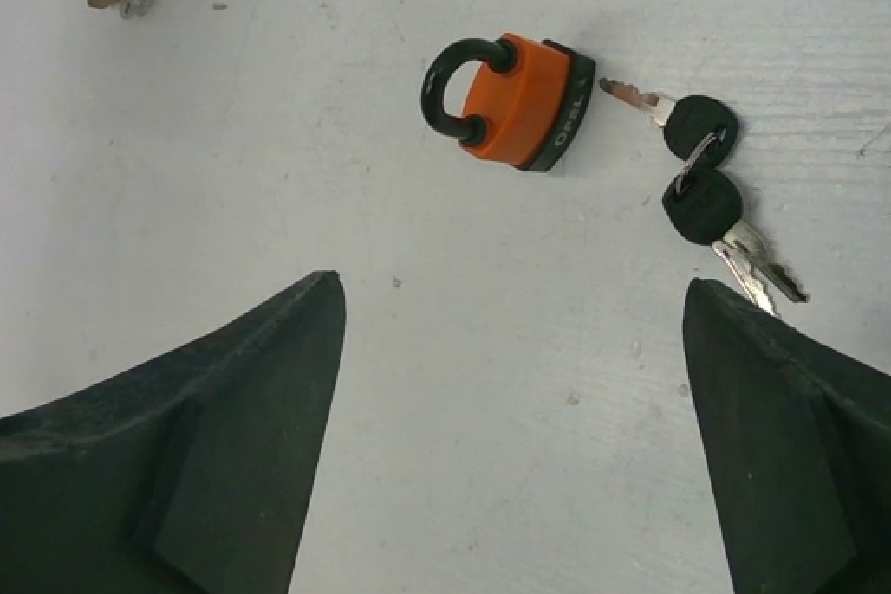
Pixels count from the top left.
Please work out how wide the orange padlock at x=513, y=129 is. 4.0 centimetres
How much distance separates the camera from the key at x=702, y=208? 23.9 centimetres
